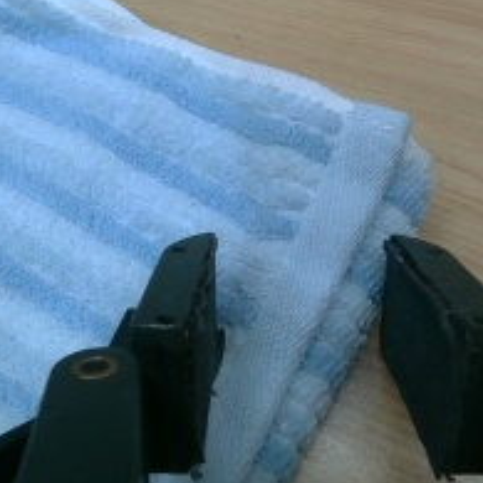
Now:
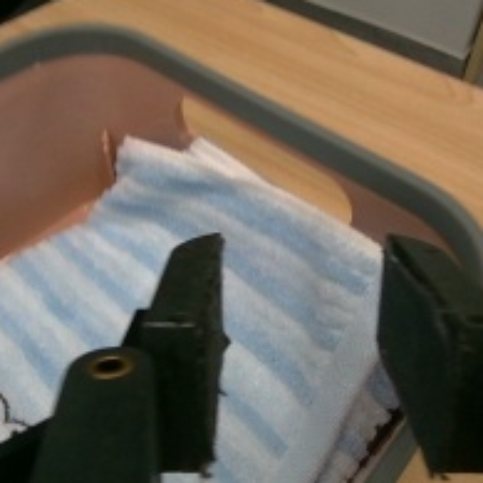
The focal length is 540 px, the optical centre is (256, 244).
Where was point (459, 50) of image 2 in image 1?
out of view
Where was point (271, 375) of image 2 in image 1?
out of view
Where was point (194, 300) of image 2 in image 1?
on the gripper
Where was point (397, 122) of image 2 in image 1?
out of view
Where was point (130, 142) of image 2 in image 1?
out of view
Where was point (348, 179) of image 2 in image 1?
out of view
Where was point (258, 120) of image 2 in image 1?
out of view
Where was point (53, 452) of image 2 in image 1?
on the gripper
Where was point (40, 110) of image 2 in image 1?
out of view
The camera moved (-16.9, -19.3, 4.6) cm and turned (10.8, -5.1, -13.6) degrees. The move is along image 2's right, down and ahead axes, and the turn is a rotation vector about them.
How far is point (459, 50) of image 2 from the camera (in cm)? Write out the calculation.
In image 1: out of view, so can't triangulate
Estimated depth ≈ 127.5 cm
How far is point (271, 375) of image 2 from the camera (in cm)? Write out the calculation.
In image 1: out of view, so can't triangulate
Estimated depth ≈ 16.8 cm
